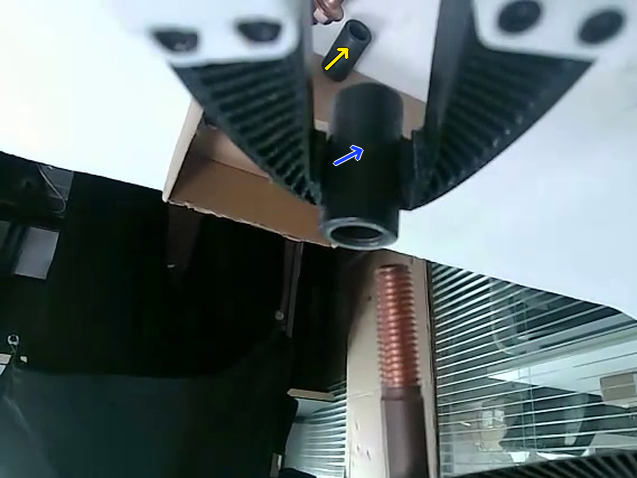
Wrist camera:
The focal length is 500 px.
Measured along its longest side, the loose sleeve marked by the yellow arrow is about 0.04 m.
